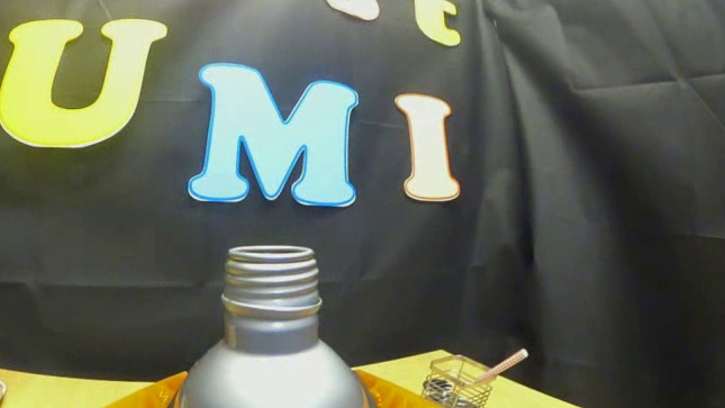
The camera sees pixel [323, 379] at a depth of 3.8in.
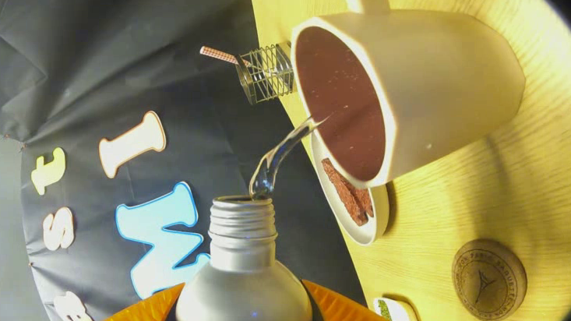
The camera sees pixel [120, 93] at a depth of 30.9in.
